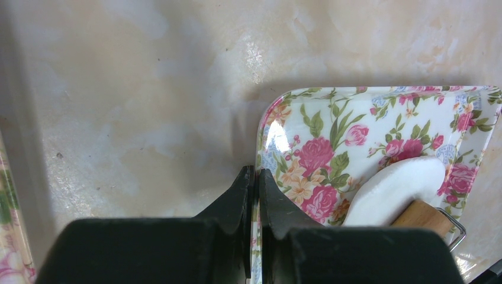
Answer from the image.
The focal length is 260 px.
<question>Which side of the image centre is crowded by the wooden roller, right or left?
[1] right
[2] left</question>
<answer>1</answer>
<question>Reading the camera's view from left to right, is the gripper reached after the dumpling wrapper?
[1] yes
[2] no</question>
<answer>2</answer>
